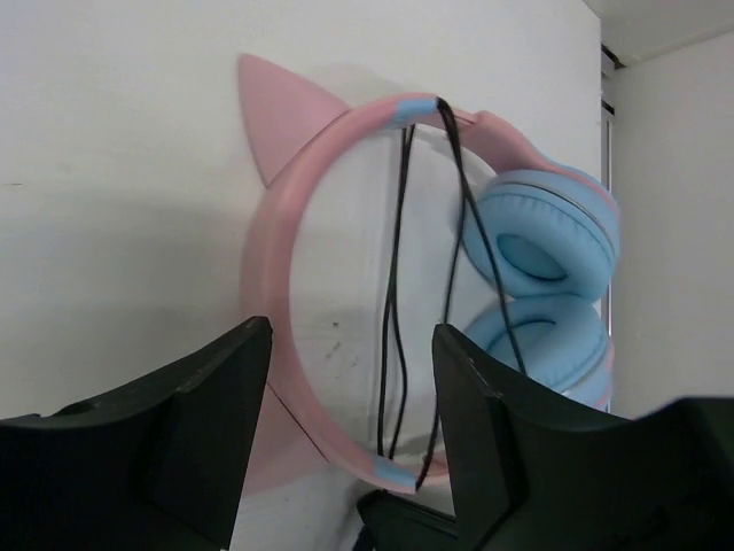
[INFO] the light-blue ear cup at [552, 224] width (inches): 2.5
[INFO] line length the pink headband at [302, 126] to the pink cat ear at [287, 109] (inches): 0.4
[INFO] depth reading for the light-blue ear cup at [552, 224] (inches): 8.4
